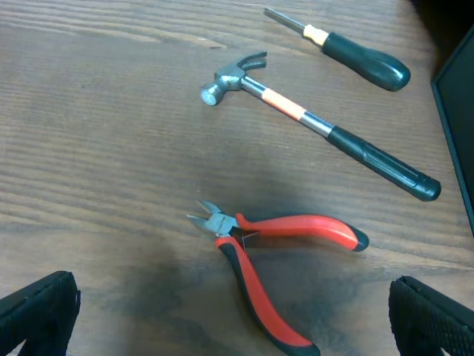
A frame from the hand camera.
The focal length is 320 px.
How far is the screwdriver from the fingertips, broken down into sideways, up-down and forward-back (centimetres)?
right by 11.5 cm, then up by 3.9 cm, then forward by 20.0 cm
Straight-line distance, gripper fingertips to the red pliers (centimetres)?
approximately 9.8 cm
